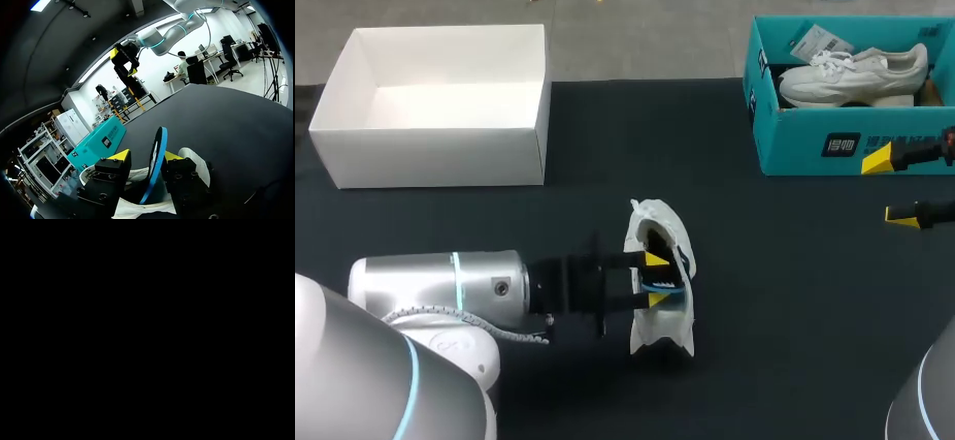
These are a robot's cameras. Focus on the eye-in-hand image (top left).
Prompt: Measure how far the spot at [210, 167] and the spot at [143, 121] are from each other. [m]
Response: approx 0.586 meters

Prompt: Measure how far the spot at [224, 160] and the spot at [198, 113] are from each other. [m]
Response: approx 0.247 meters

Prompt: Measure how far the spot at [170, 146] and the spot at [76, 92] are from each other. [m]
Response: approx 4.066 meters

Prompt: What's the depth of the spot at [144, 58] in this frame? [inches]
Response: It's 111.7 inches away.

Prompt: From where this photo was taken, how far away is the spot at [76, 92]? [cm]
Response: 312.4 centimeters or so.

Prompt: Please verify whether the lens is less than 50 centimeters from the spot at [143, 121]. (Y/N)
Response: N

